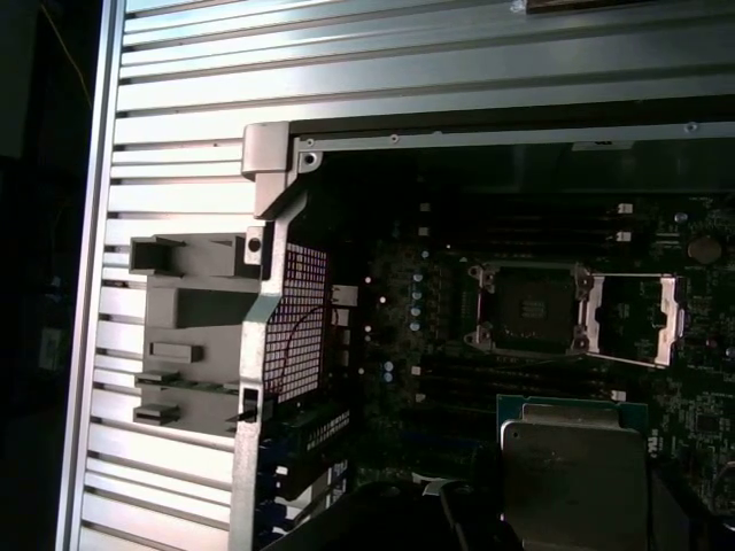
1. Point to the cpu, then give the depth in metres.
(x=571, y=464), 0.127m
